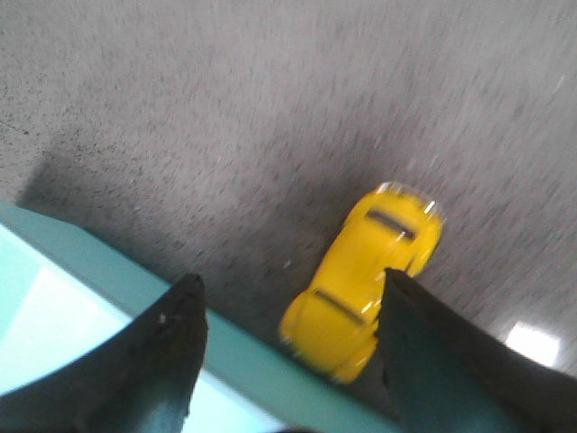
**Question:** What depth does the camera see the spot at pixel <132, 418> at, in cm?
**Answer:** 6.3 cm

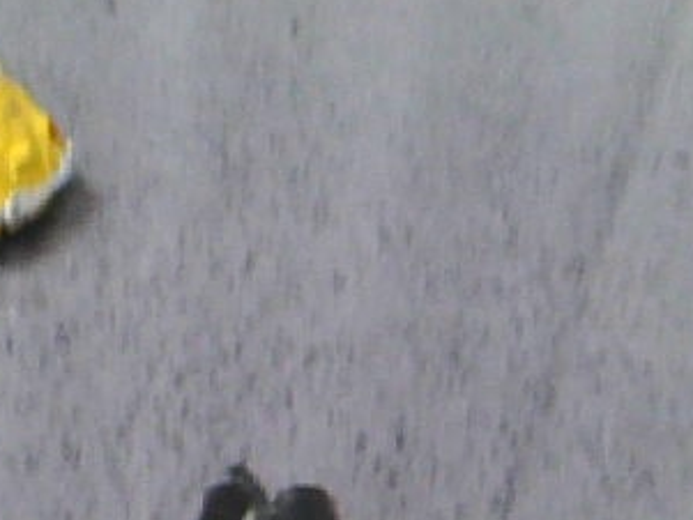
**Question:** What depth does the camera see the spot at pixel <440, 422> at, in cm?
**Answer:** 22.0 cm

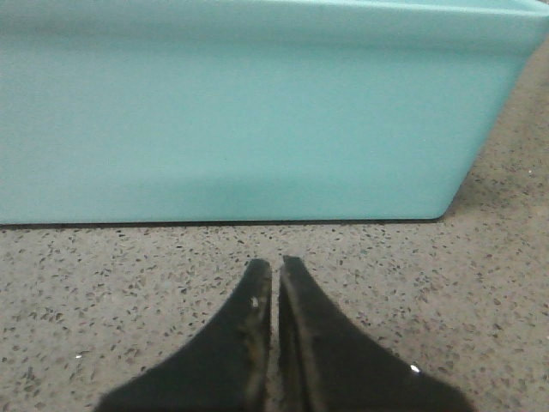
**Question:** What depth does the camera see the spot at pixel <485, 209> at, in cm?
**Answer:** 24.2 cm

